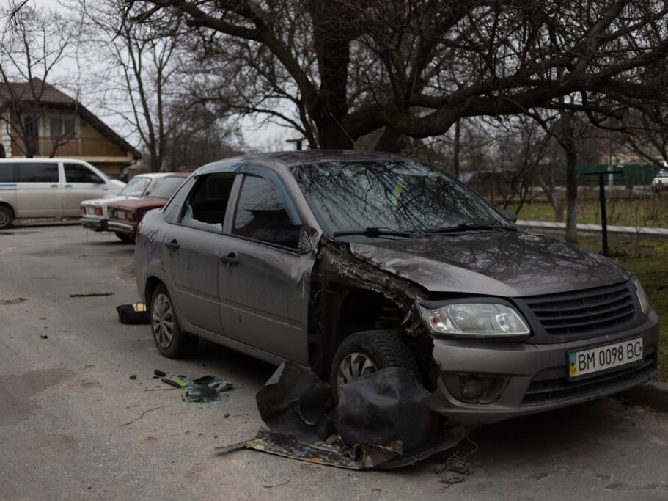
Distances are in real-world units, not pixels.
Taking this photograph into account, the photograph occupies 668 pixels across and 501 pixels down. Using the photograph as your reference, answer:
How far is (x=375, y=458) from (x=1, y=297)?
803cm

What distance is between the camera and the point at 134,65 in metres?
38.3

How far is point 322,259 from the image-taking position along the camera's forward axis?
5.14 m

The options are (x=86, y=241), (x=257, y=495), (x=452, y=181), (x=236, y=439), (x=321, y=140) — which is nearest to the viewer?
(x=257, y=495)

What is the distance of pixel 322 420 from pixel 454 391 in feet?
3.24

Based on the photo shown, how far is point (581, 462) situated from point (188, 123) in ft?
82.0

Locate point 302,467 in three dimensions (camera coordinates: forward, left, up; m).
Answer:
(4.57, 0.18, -1.23)

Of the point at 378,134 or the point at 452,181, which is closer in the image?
the point at 452,181

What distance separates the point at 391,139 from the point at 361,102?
626cm

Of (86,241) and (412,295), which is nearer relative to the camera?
(412,295)

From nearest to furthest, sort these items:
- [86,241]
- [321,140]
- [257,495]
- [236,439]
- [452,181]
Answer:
[257,495] → [236,439] → [452,181] → [321,140] → [86,241]

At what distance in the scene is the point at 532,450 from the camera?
4.77m

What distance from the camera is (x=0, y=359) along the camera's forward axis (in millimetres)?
7365

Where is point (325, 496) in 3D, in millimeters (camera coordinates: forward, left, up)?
(4169, 41, -1265)

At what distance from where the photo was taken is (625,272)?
502cm

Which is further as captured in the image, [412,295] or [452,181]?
[452,181]

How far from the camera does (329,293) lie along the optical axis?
510 centimetres

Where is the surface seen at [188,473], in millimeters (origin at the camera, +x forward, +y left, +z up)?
(4529, 814, -1244)

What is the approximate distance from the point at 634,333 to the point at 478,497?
1402 mm

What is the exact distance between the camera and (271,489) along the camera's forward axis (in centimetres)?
426

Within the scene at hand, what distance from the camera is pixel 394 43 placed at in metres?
9.03

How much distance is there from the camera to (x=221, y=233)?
20.4ft

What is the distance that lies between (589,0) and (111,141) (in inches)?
1654
